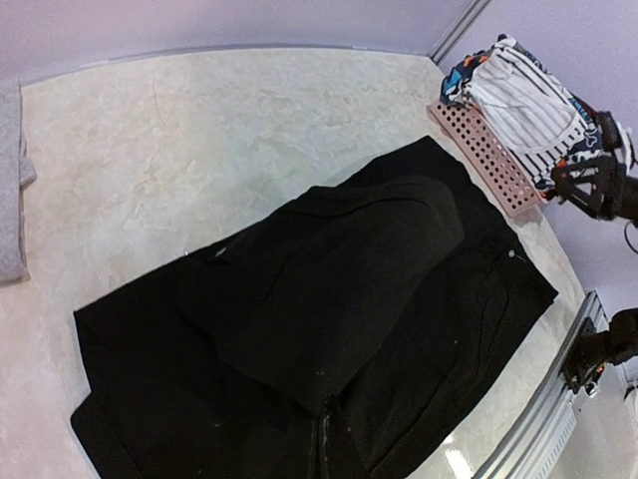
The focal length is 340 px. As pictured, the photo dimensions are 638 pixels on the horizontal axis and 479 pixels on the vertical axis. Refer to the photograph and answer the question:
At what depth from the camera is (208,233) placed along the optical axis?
33.4 centimetres

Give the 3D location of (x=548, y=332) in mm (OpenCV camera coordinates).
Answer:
(411, 174, 486)

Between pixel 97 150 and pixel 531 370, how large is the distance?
671 millimetres

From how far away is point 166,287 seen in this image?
0.936 feet

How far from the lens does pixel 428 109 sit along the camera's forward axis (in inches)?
24.43

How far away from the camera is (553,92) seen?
0.47 meters

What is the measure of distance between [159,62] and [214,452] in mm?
483

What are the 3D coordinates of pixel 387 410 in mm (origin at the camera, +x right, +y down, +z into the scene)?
(70, 175, 300)

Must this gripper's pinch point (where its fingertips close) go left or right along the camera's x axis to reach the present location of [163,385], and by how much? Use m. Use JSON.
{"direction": "left", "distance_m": 0.127}

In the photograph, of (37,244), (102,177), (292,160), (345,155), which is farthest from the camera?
(345,155)

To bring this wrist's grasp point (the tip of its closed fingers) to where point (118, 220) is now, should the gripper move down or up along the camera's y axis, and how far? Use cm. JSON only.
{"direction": "up", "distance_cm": 6.7}

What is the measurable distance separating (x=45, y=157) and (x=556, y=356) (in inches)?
31.86

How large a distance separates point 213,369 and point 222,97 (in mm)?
342

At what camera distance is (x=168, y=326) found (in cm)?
27.0

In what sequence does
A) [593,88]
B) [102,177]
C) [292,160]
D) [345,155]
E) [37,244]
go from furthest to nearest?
[593,88]
[345,155]
[292,160]
[102,177]
[37,244]

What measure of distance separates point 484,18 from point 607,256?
0.65 meters

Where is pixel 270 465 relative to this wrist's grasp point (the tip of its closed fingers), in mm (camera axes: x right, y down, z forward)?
(-39, 144, 149)

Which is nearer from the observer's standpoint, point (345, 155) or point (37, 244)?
point (37, 244)

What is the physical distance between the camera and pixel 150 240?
1.001 ft

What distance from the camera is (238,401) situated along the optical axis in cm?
26.4

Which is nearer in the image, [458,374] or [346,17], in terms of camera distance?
[458,374]

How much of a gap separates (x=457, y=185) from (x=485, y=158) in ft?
0.33

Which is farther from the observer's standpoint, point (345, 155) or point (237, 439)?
point (345, 155)

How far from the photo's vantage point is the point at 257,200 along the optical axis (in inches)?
14.75

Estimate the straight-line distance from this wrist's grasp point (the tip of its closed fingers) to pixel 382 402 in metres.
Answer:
0.25

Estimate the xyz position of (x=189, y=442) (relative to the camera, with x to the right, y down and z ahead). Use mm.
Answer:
(-104, 171, 230)

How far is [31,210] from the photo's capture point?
0.26 meters
